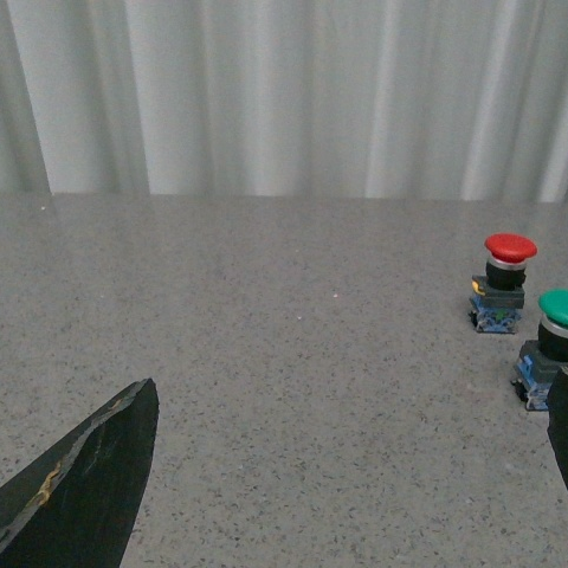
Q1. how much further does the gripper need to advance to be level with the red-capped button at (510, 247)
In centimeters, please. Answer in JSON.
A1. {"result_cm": 24.8}

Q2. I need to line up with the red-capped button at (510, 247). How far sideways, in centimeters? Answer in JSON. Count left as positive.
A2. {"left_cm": -15.0}

